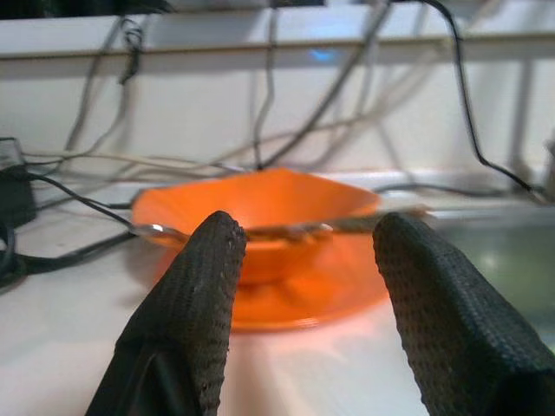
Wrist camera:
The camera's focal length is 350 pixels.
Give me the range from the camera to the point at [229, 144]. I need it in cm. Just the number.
47.2

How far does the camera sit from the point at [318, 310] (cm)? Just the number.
23.2

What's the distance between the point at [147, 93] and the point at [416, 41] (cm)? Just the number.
34.2

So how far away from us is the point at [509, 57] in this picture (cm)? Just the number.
44.8

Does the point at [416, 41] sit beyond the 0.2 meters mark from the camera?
yes

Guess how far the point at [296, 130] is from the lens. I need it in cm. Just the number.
46.9

